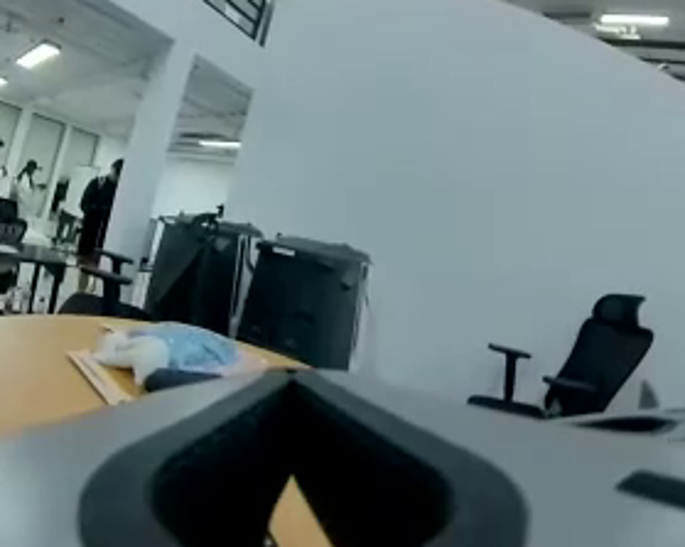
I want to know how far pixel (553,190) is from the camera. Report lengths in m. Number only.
1.987

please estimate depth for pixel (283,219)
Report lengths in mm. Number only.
2638

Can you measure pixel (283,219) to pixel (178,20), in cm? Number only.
167.6

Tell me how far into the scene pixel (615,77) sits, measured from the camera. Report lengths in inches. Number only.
71.8

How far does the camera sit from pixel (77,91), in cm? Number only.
330.2

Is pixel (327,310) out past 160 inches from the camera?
No

